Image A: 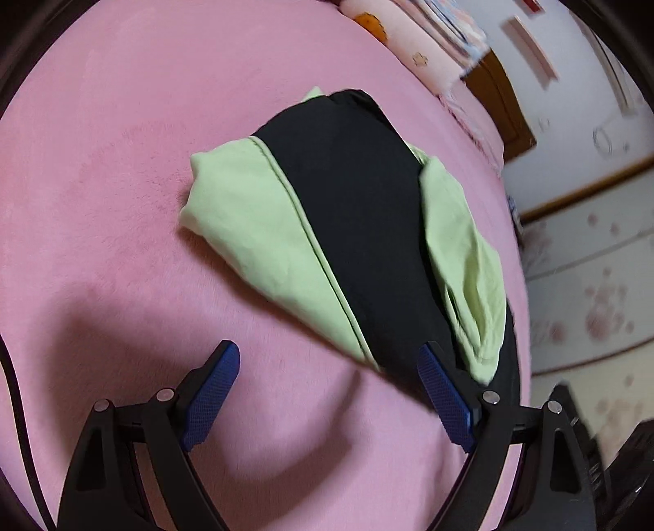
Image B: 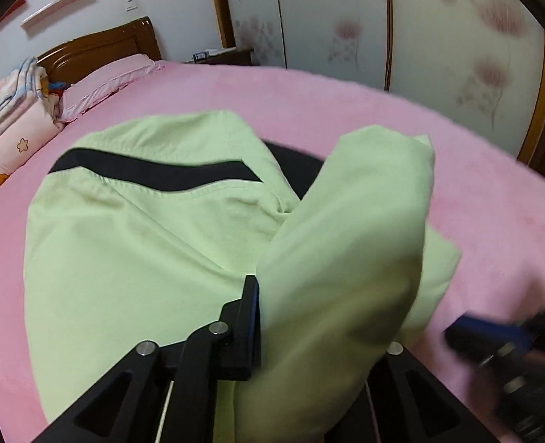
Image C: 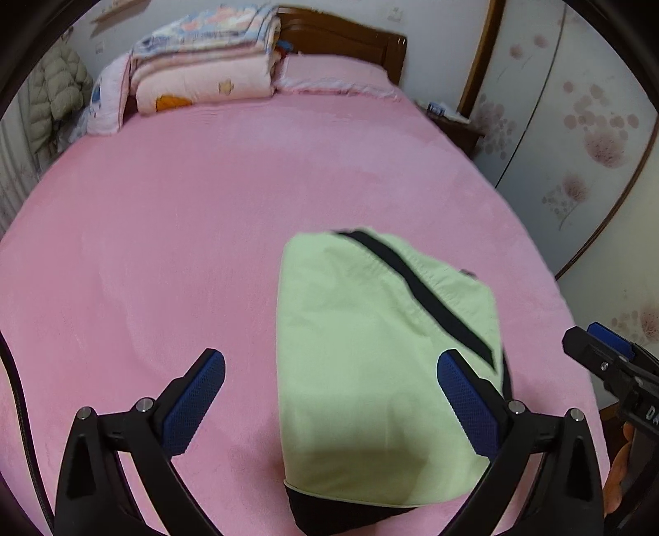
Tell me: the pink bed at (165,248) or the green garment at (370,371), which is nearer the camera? the green garment
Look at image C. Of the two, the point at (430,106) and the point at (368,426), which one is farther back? the point at (430,106)
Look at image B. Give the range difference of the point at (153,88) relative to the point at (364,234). 0.606 m
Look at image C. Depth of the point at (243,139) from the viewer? 0.592 m
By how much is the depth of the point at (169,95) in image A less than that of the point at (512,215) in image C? 0.431 m
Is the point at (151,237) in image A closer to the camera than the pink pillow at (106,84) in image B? yes
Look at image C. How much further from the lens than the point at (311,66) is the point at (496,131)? 0.206 m
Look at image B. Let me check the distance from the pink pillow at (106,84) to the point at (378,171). 1.313 m
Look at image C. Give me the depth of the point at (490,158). 1.243 m
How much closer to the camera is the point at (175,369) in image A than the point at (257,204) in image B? 0.051 m
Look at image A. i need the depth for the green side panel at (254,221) 0.112 m
